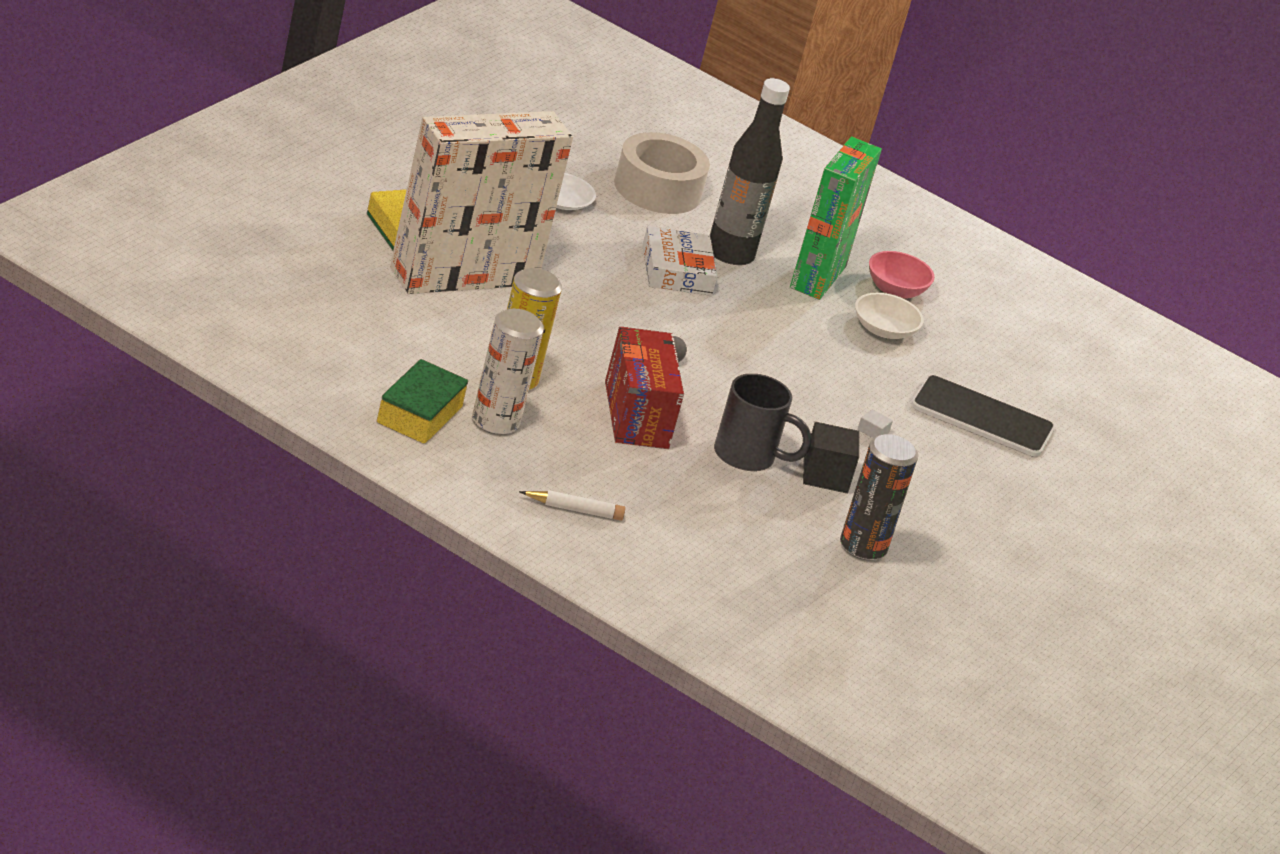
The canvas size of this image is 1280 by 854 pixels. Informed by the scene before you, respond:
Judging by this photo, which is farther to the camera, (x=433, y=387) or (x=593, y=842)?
(x=593, y=842)

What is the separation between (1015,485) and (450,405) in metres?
0.65

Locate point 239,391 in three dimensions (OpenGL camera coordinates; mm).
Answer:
(-427, 38, -3846)

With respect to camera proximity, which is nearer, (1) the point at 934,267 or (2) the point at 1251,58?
(1) the point at 934,267

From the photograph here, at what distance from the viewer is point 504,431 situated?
3.88m

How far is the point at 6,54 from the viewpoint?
564.8cm

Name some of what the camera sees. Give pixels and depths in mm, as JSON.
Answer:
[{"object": "can", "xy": [879, 497], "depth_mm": 3795}, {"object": "phone", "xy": [983, 415], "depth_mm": 4116}]

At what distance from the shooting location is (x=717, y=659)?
3647 mm

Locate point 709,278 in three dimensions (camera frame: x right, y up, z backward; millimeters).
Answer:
(81, 173, -4199)

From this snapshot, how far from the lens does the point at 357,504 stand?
16.025 ft

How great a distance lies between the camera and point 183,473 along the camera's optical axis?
4.86 meters

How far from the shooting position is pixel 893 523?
382.4 cm

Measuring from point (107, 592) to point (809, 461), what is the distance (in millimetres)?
1119

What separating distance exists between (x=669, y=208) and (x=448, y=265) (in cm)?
37.7

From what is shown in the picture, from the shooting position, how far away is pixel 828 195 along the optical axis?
4189mm

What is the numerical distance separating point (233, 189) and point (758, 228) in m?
0.62

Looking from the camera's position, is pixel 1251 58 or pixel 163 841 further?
pixel 1251 58

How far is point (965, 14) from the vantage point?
6.50m
